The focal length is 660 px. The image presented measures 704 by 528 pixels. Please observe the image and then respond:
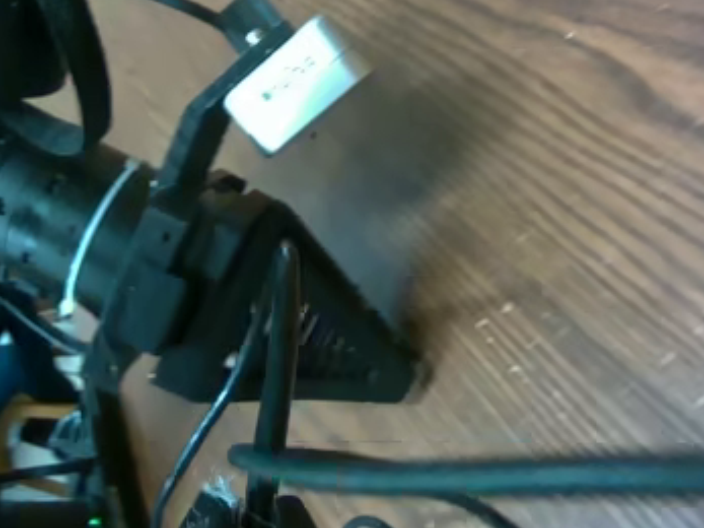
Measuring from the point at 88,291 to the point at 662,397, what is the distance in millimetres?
169

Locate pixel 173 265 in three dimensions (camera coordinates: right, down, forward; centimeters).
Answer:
(-5.2, 0.0, 18.8)

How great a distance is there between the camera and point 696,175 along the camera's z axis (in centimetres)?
18.0

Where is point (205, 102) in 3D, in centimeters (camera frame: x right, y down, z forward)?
(-4.4, -4.9, 19.6)

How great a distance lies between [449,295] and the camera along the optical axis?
241 mm

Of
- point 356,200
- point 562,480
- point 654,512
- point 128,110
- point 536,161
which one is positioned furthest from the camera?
point 128,110

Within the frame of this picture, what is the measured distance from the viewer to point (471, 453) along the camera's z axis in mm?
221

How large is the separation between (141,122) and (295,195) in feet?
0.98

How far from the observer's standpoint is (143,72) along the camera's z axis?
1.940 feet

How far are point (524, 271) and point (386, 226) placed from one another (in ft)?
0.24

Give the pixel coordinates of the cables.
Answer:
(276,370)

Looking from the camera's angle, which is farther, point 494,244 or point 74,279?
point 494,244

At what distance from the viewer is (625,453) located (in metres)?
0.18

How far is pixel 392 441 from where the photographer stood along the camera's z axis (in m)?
0.25

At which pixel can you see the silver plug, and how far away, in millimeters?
(299,80), 197 millimeters

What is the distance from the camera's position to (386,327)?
23.8 cm

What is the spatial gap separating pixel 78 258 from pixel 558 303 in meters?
0.15

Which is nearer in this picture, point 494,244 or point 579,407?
point 579,407

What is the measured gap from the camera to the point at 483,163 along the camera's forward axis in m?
0.24
